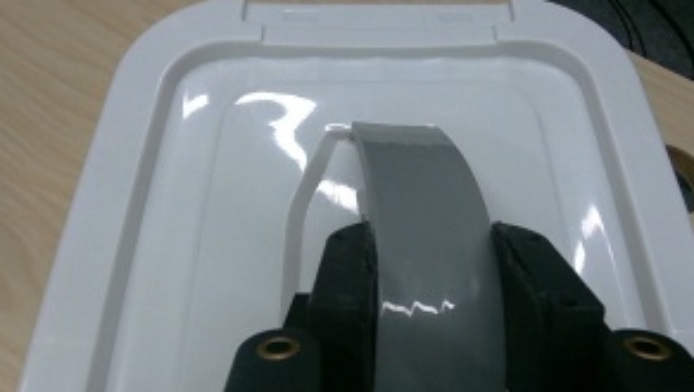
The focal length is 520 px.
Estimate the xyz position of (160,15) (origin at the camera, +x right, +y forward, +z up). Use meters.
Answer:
(-0.127, 0.374, 0.123)

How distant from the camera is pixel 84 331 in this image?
10.8 cm

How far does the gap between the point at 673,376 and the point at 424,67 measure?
0.13 meters

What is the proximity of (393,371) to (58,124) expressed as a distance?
32.1 centimetres

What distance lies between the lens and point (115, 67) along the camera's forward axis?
1.156 feet

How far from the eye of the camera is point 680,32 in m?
1.20

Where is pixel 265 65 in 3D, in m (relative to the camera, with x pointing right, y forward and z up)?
(-0.026, 0.175, 0.042)

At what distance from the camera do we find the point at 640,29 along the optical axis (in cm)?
121.0

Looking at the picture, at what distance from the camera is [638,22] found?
122.2 cm

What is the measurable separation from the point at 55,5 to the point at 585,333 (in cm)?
41.9

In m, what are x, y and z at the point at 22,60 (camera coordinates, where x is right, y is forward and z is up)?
(-0.209, 0.358, 0.087)

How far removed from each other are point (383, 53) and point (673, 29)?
1.34 meters

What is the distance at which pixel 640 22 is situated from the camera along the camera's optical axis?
1222 mm

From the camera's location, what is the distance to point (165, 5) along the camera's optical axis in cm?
37.8

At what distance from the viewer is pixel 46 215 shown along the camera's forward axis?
300 mm

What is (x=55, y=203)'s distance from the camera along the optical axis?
0.995ft
